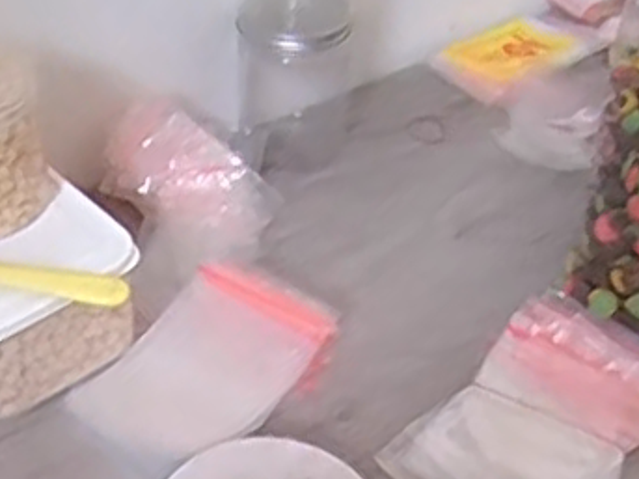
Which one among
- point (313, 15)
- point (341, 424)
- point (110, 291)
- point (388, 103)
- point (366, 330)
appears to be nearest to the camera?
point (110, 291)

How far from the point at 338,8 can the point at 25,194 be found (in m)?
0.312

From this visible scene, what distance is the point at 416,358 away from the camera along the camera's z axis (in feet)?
2.445

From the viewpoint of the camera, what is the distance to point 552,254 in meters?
0.808

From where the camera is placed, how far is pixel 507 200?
88.3 centimetres

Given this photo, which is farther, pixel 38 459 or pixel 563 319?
pixel 563 319

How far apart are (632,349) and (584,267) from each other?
0.071 metres

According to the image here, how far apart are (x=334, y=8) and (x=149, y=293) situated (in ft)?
0.900

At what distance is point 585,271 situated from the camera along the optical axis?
75.2 centimetres

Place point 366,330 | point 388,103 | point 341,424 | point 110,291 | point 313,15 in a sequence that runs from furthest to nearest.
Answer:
point 388,103 > point 313,15 > point 366,330 > point 341,424 > point 110,291

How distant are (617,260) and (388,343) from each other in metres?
0.170

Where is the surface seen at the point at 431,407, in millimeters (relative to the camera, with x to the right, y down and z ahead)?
(73, 110, 692)

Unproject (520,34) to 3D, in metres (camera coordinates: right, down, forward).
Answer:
(0.201, -0.205, 1.065)

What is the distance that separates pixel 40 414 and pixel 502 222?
0.399 m

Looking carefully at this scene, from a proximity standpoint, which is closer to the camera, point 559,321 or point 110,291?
point 110,291

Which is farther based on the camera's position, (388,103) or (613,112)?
(388,103)

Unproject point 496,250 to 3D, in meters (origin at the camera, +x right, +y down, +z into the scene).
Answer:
(0.139, 0.009, 0.837)

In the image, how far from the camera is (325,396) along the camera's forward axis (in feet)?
2.334

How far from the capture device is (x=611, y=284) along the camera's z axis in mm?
738

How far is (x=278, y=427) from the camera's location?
26.57 inches

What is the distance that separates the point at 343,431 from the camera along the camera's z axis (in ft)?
2.246

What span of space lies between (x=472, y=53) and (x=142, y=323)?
1.386 ft

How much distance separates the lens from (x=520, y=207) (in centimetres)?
87.6
